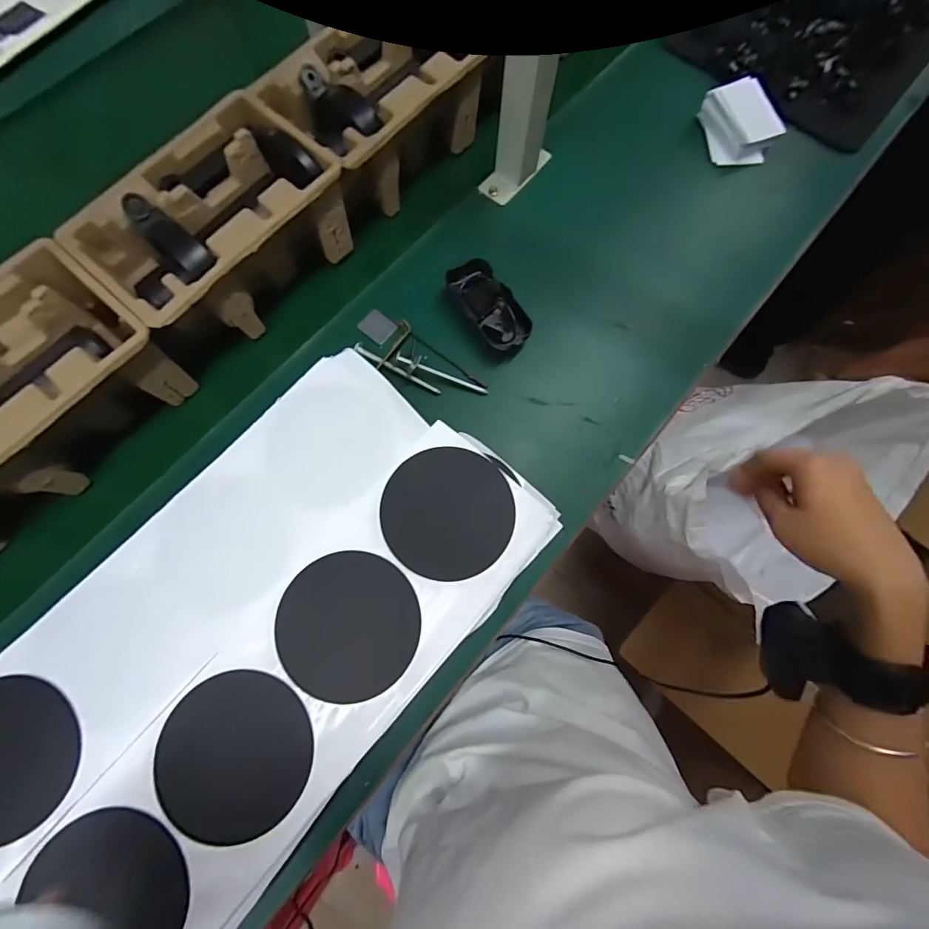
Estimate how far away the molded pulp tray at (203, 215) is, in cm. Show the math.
Opposite edges: (137, 315), (317, 147)
Physical span ≈ 24.7 cm
Apparent span = √((317 - 137)² + (315 - 147)²) = 246 px
Focal length ≈ 440 px
Distance from the camera = focal length · physical span / apparent span = 440 · 24.7 / 246 = 44.2 cm
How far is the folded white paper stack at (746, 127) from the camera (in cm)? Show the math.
Opposite edges: (729, 83), (757, 165)
Physical span ≈ 10.6 cm
Apparent span = √((757 - 729)² + (165 - 83)²) = 87 px
Distance from the camera = focal length · physical span / apparent span = 440 · 10.6 / 87 = 53.6 cm
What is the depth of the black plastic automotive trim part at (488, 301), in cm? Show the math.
Opposite edges: (458, 266), (521, 348)
Physical span ≈ 11.4 cm
Apparent span = √((521 - 458)² + (348 - 266)²) = 103 px
Distance from the camera = focal length · physical span / apparent span = 440 · 11.4 / 103 = 48.7 cm
